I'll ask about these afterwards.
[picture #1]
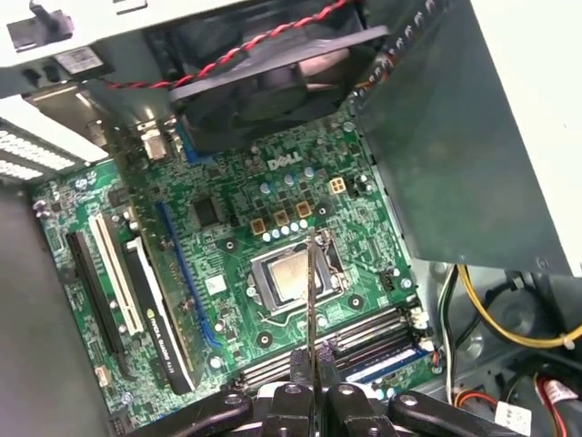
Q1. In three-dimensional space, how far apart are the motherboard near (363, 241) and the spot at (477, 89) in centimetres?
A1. 14.4

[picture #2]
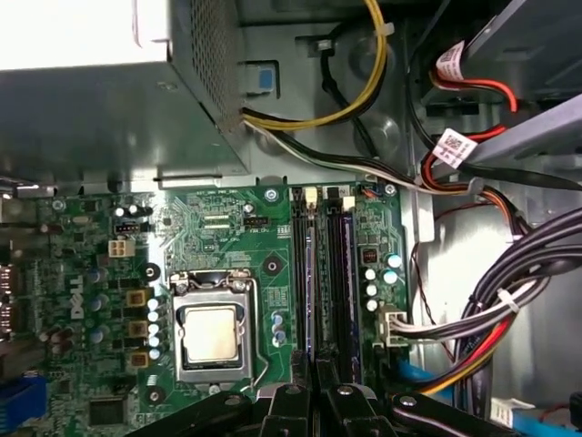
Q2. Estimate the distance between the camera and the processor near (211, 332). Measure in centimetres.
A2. 21.3

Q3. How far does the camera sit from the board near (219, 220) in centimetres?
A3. 22.2

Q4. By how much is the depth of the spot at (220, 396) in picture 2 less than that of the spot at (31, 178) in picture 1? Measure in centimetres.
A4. 14.5

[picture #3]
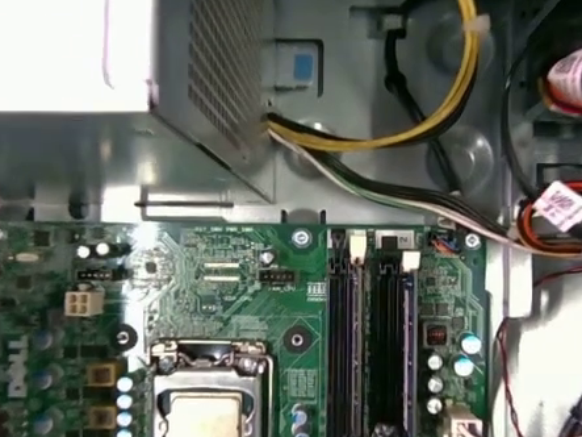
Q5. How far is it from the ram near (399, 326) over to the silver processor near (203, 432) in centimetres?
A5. 9.3

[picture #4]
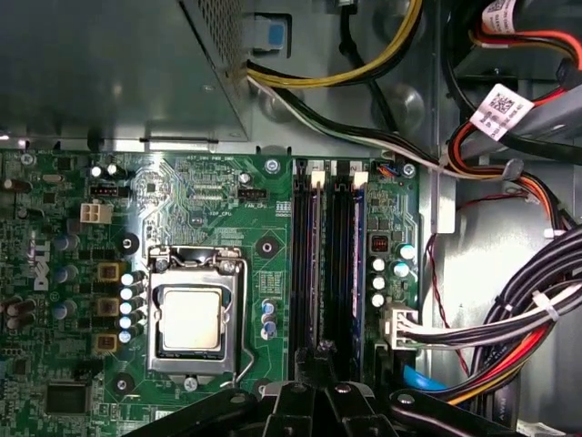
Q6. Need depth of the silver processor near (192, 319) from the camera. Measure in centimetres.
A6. 18.5

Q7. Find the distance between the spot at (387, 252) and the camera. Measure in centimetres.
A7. 18.4

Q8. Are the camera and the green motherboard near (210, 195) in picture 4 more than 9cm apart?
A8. yep

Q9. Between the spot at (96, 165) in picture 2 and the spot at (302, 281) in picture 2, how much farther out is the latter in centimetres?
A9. 2.9

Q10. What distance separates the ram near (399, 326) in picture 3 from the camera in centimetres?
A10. 20.5

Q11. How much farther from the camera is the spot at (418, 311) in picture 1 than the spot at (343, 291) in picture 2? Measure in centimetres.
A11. 7.1

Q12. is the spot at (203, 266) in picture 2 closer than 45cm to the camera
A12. yep

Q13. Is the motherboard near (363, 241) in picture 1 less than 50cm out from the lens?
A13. yep

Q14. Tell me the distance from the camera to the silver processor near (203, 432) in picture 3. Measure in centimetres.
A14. 21.5

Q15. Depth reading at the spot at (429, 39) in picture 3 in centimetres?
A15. 23.6

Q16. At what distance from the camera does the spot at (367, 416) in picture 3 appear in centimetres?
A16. 20.7

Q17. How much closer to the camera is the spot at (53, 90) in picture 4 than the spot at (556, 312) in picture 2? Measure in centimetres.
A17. 10.5

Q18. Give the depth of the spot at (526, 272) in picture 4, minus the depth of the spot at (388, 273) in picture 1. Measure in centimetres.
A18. -13.4

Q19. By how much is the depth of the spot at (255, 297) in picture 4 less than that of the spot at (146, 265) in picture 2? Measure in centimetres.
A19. 3.0

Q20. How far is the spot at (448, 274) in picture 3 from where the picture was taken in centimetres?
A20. 21.6

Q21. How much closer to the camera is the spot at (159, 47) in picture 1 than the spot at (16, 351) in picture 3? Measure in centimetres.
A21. 9.9

